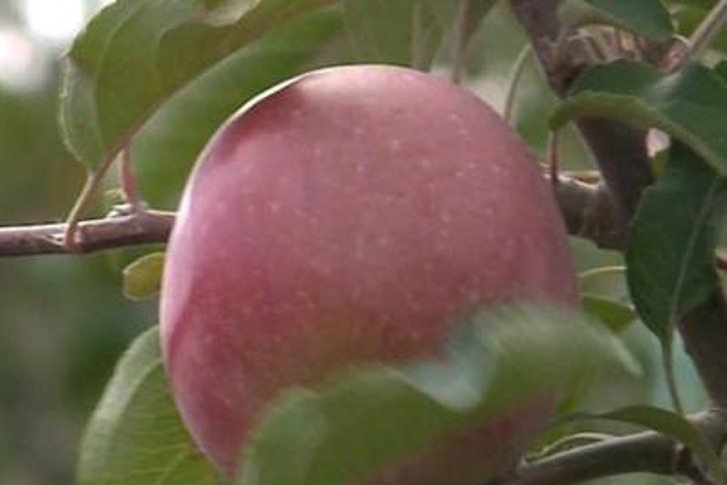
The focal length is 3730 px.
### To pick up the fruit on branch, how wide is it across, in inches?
approximately 2.8 inches

